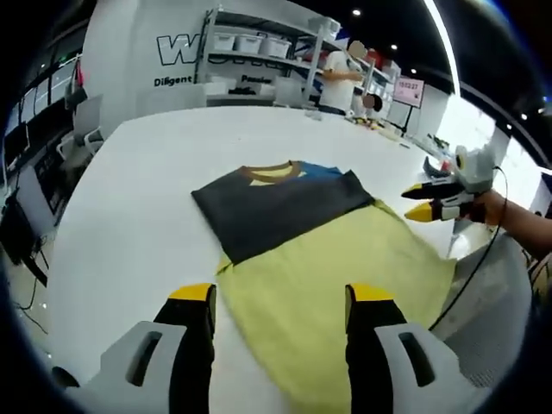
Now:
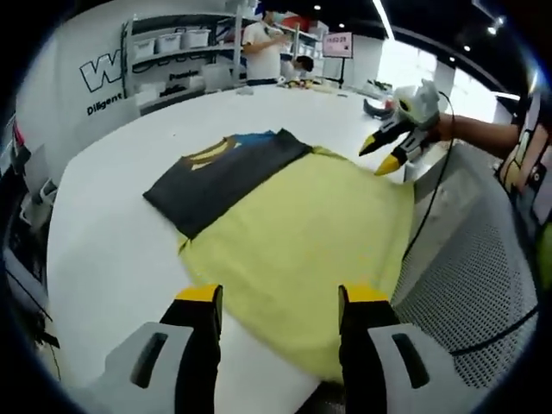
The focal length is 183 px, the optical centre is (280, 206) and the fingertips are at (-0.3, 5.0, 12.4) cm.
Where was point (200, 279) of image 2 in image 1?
[233, 312]
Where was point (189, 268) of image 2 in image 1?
[225, 295]
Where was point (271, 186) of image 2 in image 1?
[329, 231]
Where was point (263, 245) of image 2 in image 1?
[305, 294]
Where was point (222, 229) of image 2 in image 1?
[268, 265]
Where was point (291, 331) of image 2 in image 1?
[311, 388]
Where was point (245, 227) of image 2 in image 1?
[292, 269]
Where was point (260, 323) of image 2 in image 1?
[285, 374]
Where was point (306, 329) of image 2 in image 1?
[326, 388]
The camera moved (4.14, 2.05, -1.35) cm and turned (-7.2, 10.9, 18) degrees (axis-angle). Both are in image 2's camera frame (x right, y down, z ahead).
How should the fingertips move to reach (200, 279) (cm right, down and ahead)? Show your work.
Same point in image 1: (233, 312)
Lens distortion: too large to triangulate
Depth ~ 17.6 cm
Right of the camera ~ -8.7 cm
Down from the camera ~ 7.9 cm
Offset = (right, down, depth) - fingertips = (-8.7, 7.9, 17.6) - (-0.3, 5.0, 12.4) = (-8.4, 2.9, 5.2) cm
Would closing now pinch that exact spot? no
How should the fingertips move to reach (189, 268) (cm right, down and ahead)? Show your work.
Same point in image 1: (225, 295)
Lens distortion: too large to triangulate
Depth ~ 18.3 cm
Right of the camera ~ -10.4 cm
Down from the camera ~ 7.1 cm
Offset = (right, down, depth) - fingertips = (-10.4, 7.1, 18.3) - (-0.3, 5.0, 12.4) = (-10.1, 2.1, 5.9) cm
Would closing now pinch that exact spot? no
